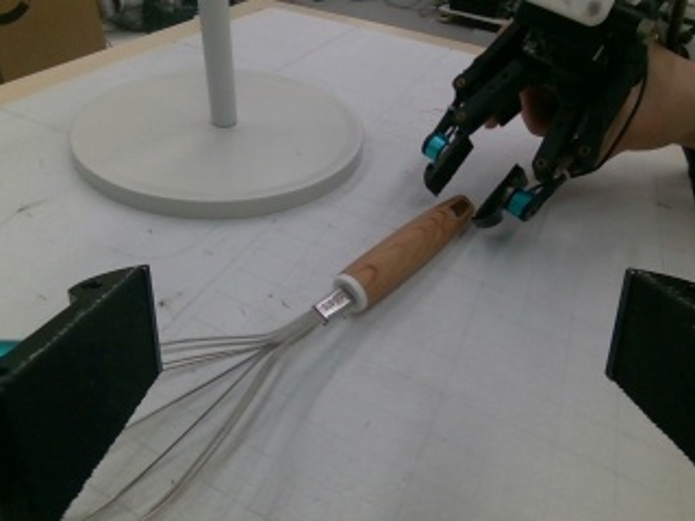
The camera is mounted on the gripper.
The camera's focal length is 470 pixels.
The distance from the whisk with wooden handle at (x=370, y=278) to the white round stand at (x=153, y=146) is 188 mm.
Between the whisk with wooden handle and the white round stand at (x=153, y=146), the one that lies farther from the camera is the white round stand.
